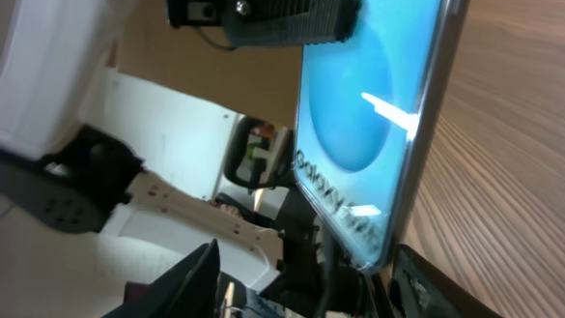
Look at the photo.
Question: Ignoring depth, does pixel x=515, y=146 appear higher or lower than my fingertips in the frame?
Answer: higher

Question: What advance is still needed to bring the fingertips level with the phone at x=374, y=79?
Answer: 0.011m

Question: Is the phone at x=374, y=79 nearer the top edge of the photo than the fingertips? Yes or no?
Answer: yes

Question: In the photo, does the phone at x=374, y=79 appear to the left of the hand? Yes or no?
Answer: no

